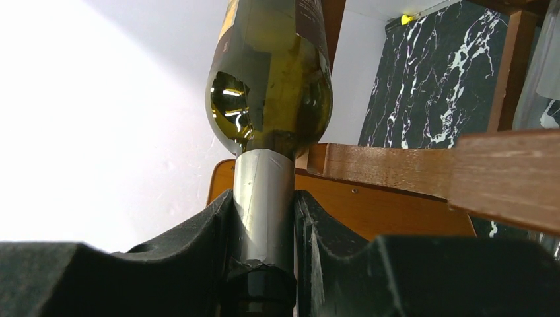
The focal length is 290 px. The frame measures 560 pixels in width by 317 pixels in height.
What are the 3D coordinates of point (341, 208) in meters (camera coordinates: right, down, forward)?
(0.064, 0.049, 0.297)

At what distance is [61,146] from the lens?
1.990 ft

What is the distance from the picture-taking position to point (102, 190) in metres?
0.638

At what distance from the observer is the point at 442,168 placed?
0.087 m

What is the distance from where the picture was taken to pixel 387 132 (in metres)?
0.561

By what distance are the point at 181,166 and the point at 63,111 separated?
0.263m

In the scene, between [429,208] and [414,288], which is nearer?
[414,288]

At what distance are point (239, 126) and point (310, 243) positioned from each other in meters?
0.073

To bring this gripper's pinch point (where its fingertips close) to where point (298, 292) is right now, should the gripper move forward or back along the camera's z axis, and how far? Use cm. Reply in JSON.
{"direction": "back", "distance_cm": 3.7}

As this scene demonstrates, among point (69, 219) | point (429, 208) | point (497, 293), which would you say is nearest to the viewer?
point (497, 293)

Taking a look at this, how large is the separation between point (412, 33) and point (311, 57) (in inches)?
19.38

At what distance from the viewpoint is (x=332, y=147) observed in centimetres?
12.4

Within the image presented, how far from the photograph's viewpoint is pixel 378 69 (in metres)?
0.640

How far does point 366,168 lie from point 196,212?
0.625m

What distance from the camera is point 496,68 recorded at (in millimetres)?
349

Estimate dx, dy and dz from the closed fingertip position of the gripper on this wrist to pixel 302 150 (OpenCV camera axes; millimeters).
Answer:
(19, -23, 1)

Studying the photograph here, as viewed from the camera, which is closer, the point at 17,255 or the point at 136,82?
the point at 17,255

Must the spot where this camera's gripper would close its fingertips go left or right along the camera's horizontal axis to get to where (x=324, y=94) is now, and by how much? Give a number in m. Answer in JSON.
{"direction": "right", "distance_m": 0.031}

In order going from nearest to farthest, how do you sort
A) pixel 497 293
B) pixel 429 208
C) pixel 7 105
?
pixel 497 293 → pixel 429 208 → pixel 7 105

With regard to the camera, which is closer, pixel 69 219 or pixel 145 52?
pixel 145 52

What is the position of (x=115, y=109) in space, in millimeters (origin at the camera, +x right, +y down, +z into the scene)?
(-352, -112, 608)

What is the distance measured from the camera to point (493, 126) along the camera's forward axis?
29.0 centimetres

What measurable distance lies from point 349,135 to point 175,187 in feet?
1.407

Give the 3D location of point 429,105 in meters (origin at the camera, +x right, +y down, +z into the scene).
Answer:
(0.238, -0.090, 0.455)

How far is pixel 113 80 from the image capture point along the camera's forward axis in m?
0.596

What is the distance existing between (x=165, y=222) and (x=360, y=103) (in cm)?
54.3

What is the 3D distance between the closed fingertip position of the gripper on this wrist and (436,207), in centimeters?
27.1
